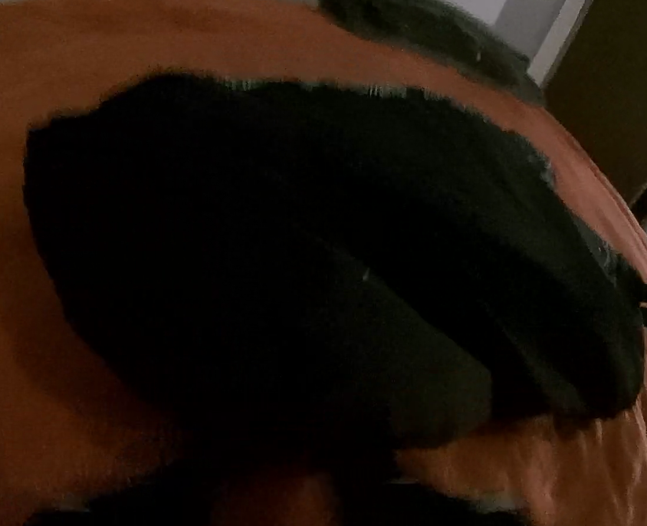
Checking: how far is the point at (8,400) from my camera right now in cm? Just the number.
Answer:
10.4
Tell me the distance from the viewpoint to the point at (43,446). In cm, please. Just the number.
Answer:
10.0
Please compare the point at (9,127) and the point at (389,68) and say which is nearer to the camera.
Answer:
point at (9,127)
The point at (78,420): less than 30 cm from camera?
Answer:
Yes
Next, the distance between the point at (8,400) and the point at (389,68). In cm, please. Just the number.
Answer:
47.6
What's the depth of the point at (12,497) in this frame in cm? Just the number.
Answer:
8.1
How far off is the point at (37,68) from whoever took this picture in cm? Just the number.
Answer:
24.0
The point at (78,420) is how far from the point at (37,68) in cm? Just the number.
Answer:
35.0
